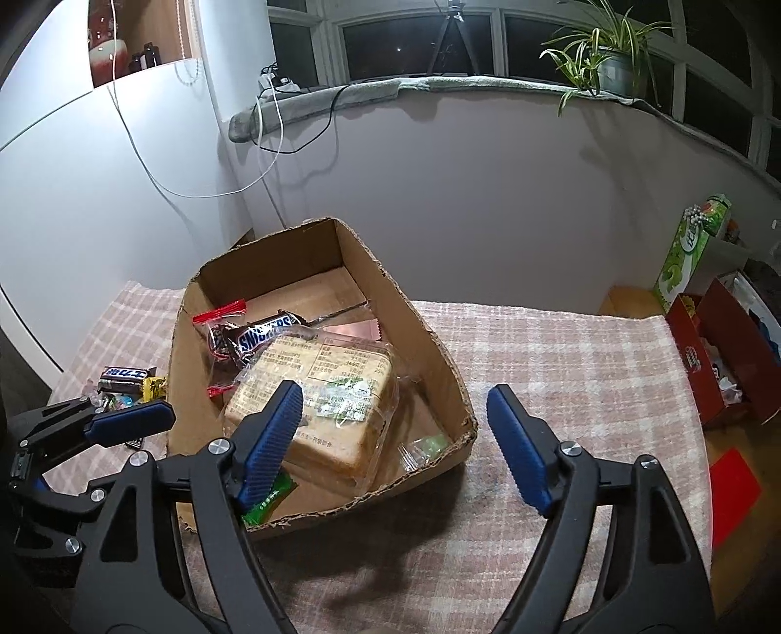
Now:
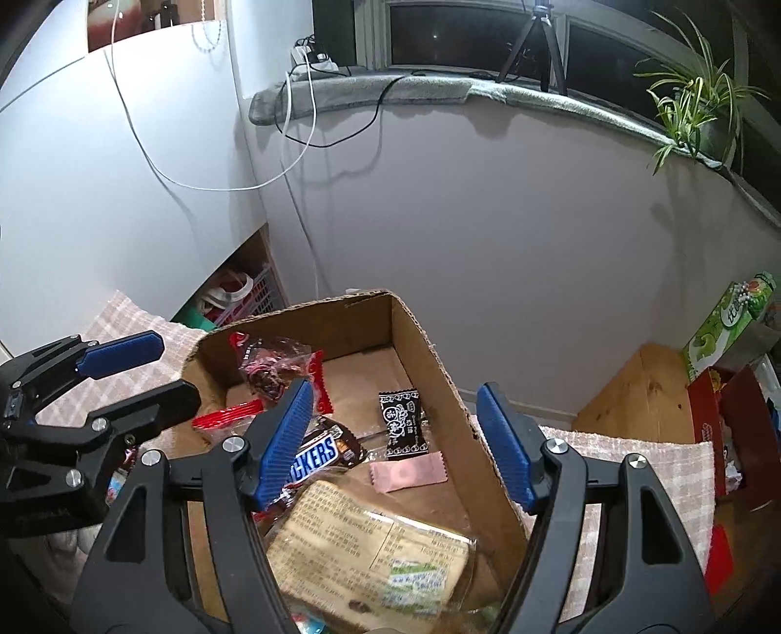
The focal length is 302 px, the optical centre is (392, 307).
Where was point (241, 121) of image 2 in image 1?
[222, 141]
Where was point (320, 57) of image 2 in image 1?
[283, 81]
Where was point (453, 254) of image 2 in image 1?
[412, 227]
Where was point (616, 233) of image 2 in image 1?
[552, 182]
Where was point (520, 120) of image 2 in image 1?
[444, 102]
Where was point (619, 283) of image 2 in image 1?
[568, 228]
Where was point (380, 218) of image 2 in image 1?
[346, 206]
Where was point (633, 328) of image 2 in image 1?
[595, 272]
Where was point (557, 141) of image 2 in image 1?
[479, 112]
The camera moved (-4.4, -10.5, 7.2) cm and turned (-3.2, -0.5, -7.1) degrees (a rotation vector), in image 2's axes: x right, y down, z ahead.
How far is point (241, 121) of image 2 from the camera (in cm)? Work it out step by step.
Match in image 1: (222, 141)
Lens distortion: too large to triangulate
Estimated depth: about 49.0 cm
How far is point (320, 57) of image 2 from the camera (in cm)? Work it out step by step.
Match in image 1: (283, 81)
Lens distortion: too large to triangulate
Estimated depth: about 51.3 cm
